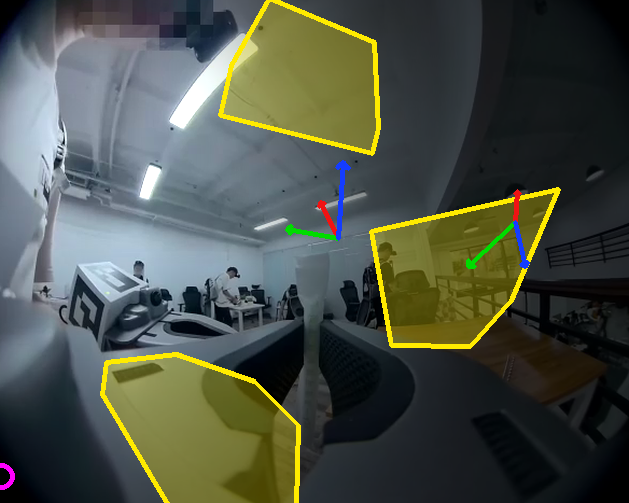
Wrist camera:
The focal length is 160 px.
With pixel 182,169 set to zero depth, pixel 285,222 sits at 2.7 m.
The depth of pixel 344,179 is 3.8 m.
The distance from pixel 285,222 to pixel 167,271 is 4.0 m.
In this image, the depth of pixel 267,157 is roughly 3.1 m.
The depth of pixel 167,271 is 3.5 m.
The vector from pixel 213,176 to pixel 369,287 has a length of 4.2 m.
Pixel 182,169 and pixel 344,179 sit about 4.0 m from each other.
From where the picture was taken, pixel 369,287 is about 2.1 m away.
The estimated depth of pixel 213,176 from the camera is 3.4 m.
